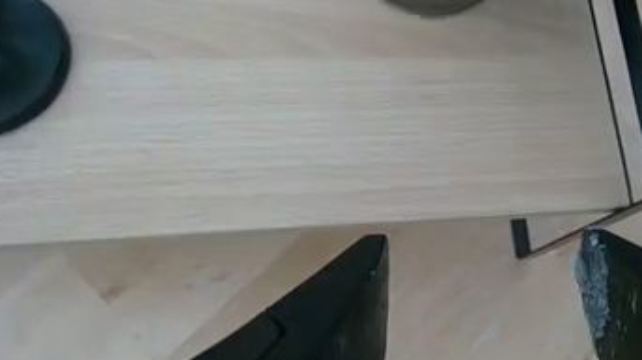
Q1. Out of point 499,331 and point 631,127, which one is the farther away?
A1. Point 499,331.

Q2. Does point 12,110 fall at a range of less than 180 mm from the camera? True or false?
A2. False.

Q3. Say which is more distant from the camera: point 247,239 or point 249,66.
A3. Point 247,239.

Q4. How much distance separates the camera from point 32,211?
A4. Approximately 256 mm.

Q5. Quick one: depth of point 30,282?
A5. Approximately 394 mm.

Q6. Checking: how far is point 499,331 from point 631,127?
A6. Approximately 172 mm.

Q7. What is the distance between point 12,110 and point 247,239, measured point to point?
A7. Approximately 174 mm.

